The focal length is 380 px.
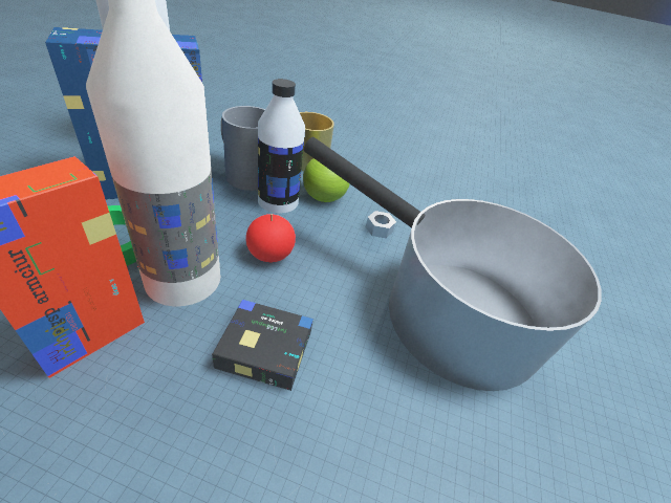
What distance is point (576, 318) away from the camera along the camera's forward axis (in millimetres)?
402

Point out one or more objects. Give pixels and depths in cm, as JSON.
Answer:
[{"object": "box", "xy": [263, 345], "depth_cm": 38.2}, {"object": "bottle", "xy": [280, 150], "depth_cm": 51.9}, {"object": "pot", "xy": [486, 276], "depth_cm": 54.1}]

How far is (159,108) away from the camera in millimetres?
287

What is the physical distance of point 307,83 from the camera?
103.5 cm

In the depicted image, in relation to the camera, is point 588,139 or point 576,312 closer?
point 576,312

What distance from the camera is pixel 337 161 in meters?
0.463

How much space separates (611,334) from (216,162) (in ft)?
2.158

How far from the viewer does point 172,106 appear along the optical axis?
291mm

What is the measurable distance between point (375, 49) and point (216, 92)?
29.70 inches

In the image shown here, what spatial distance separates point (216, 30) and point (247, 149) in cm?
96.5

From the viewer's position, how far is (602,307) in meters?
0.535

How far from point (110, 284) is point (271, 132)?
272 millimetres

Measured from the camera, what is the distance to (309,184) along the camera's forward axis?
592 mm

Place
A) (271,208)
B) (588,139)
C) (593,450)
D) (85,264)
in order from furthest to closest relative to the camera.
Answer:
(588,139) → (271,208) → (593,450) → (85,264)

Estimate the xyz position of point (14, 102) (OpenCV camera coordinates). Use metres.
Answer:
(-0.620, -0.288, 0.730)

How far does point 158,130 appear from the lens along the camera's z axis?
11.69 inches

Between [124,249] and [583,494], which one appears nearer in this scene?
[583,494]

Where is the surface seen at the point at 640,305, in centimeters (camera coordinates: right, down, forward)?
(44.3, 7.8, 55.0)
